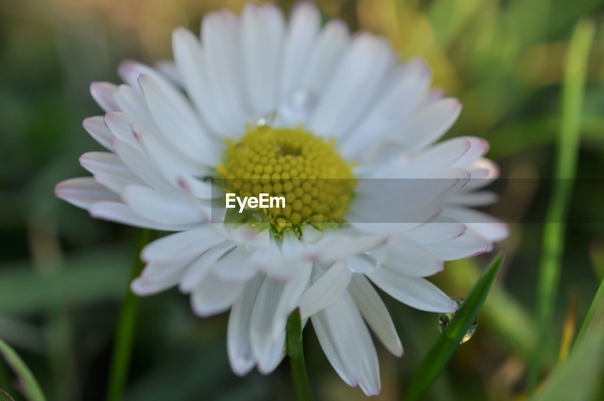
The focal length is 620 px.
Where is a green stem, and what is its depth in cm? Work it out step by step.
Position in the image: (561, 192)
Opposite edges: (531, 392), (585, 20)
Size in the image = sqrt((585 - 531)^2 + (392 - 20)^2) = 376 px
Physical size ≈ 2.3 cm
Distance = focal length * physical size / size in the image = 620 * 2.3 / 376 = 3.8 cm
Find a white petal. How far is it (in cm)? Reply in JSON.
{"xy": [224, 67], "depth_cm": 3.6}
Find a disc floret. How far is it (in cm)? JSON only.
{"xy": [289, 176], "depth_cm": 3.3}
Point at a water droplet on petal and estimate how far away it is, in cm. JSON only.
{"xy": [448, 319], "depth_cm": 2.7}
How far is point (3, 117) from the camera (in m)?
0.044
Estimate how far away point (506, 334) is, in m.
0.037
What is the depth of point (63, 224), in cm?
4.1
